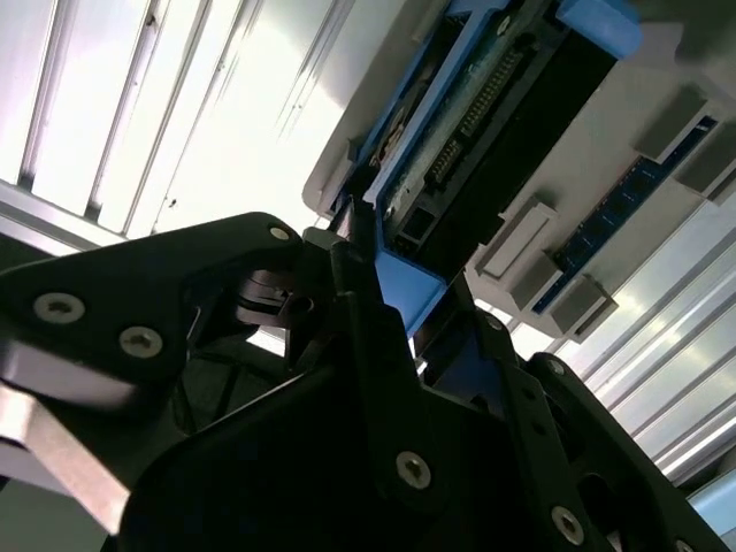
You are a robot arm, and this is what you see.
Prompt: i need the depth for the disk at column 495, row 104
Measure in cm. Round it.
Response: 10cm, roughly.

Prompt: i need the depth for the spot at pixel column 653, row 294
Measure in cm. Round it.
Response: 31cm, roughly.

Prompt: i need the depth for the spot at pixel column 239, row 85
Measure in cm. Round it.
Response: 25cm, roughly.

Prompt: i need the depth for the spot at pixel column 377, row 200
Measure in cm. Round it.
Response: 15cm, roughly.

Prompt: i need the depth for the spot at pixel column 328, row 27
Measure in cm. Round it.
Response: 23cm, roughly.

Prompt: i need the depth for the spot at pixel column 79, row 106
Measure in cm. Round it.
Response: 25cm, roughly.

